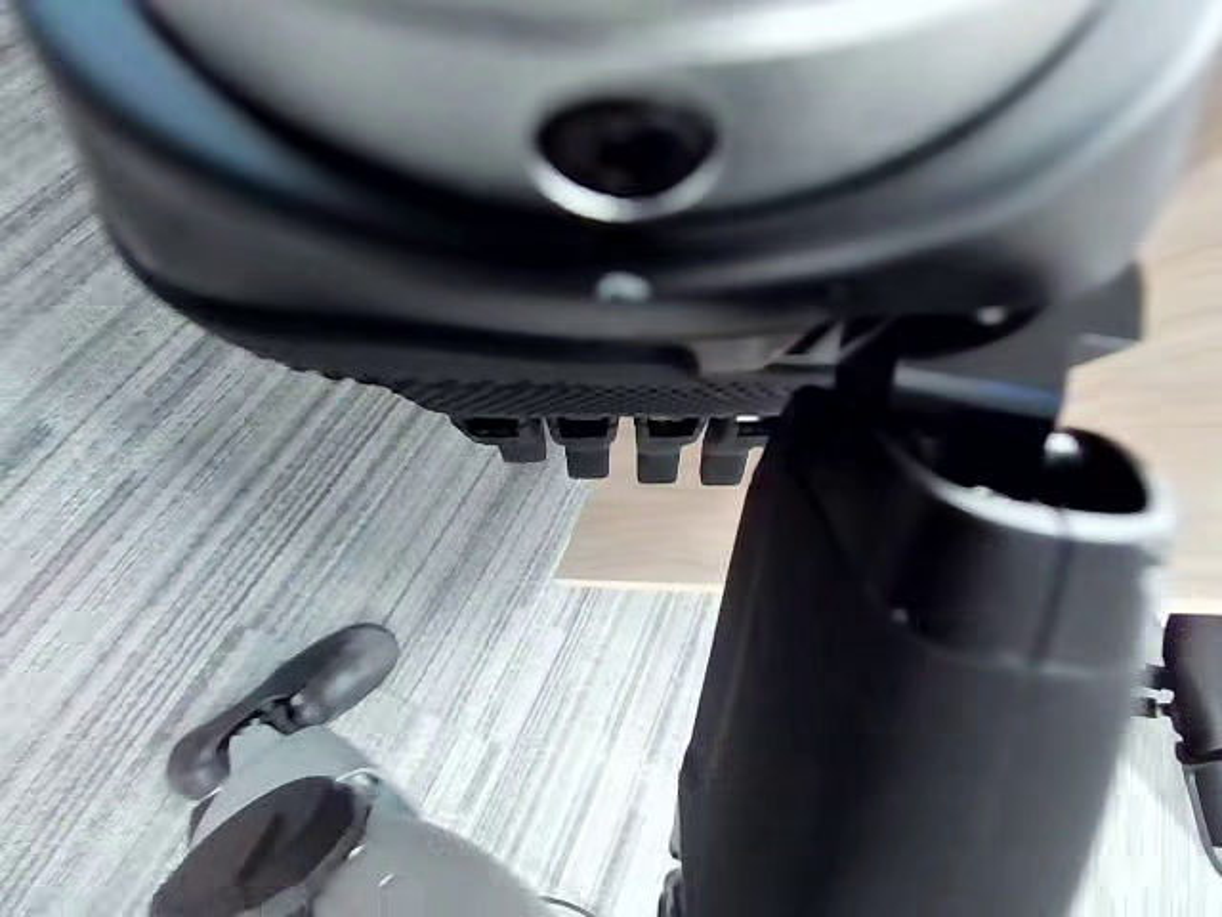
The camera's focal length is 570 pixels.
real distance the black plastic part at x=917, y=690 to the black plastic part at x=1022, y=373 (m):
0.031
